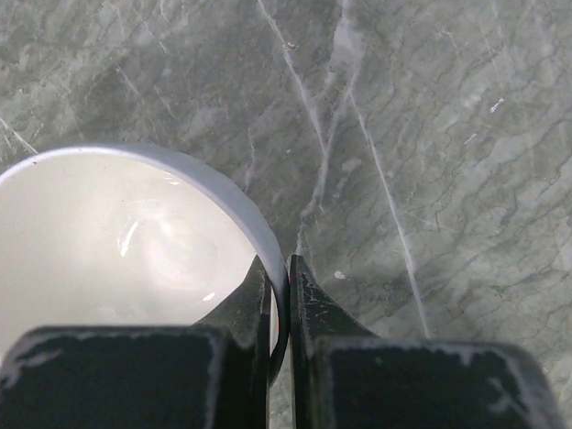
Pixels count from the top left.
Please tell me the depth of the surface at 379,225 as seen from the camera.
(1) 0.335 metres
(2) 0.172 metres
(2)

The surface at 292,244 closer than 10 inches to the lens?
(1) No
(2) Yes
(2)

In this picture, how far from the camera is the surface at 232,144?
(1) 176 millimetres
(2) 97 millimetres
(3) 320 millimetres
(1)

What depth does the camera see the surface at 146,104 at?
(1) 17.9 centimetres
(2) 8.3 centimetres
(1)

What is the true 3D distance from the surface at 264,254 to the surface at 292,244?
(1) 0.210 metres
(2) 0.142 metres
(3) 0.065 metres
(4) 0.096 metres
(3)

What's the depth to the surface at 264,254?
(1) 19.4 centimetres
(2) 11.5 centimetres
(2)

